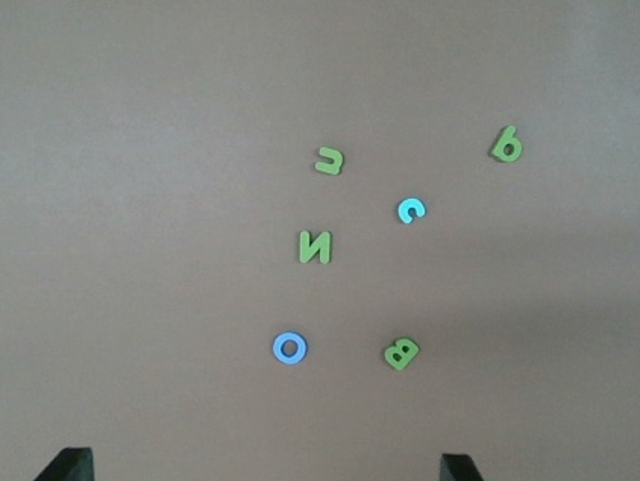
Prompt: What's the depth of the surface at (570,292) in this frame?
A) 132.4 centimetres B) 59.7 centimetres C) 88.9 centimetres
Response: B

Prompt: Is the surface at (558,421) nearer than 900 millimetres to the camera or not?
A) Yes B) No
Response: A

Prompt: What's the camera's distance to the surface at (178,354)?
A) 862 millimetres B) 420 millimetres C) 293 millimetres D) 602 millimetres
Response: D

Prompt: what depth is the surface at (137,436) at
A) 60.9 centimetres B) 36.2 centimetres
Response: A

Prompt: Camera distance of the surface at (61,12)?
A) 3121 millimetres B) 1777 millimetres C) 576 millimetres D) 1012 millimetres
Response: C

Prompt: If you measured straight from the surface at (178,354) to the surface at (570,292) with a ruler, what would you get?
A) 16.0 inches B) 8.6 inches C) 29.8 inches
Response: A

